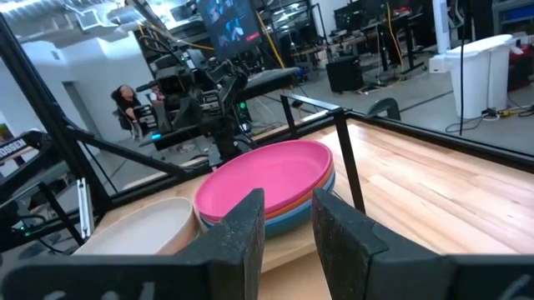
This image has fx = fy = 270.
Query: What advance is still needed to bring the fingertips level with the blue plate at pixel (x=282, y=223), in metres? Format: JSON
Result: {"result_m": 0.14}
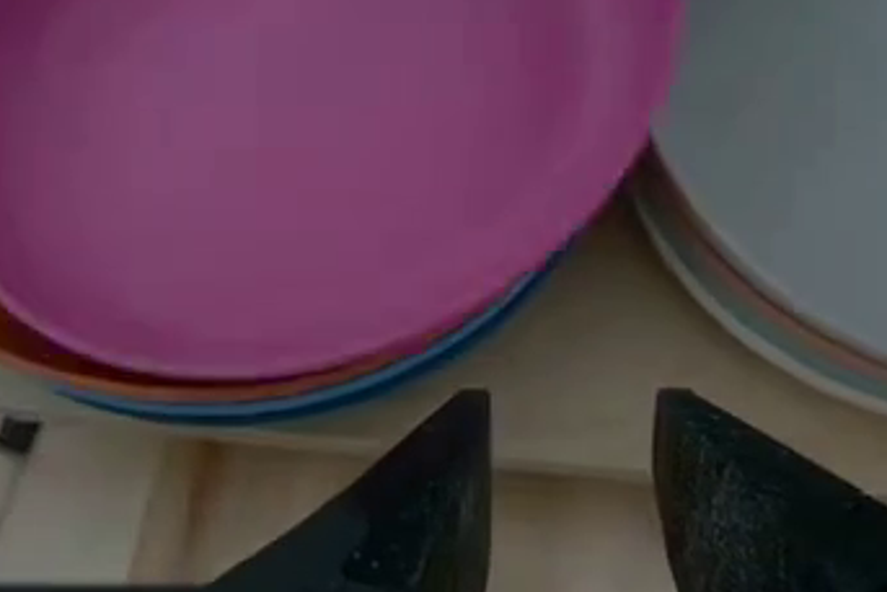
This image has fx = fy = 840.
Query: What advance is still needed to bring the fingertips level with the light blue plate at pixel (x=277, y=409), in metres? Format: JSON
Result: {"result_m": 0.07}
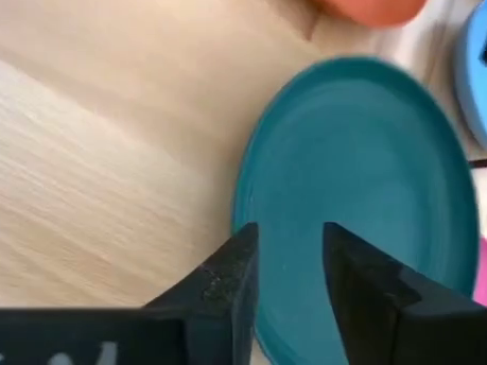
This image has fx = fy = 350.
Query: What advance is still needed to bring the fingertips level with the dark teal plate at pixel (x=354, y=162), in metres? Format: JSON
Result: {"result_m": 0.12}
